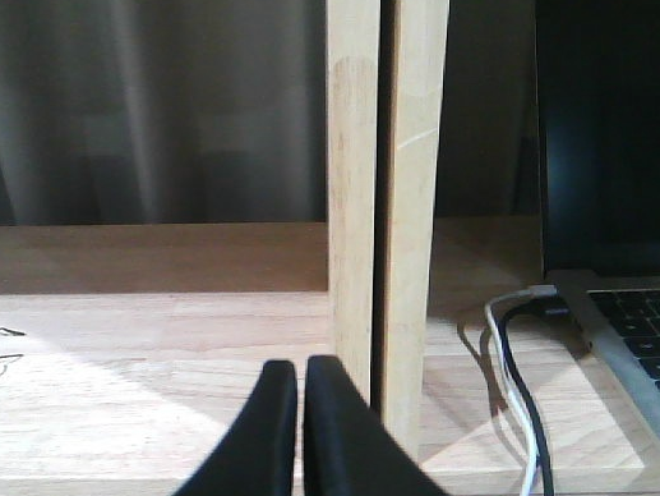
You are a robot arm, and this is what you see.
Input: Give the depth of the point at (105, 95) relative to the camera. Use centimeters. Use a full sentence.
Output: From where the picture was taken, the point at (105, 95) is about 60.5 centimeters away.
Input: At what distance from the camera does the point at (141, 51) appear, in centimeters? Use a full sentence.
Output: The distance between the lens and the point at (141, 51) is 58.3 centimeters.
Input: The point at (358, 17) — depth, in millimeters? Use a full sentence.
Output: Measured from the camera, the point at (358, 17) is 219 millimeters away.
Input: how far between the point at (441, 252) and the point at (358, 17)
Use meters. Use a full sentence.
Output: The direct distance between the point at (441, 252) and the point at (358, 17) works out to 0.328 meters.
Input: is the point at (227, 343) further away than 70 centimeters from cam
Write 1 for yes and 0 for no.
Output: 0
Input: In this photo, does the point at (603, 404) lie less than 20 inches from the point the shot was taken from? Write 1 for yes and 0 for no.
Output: 1
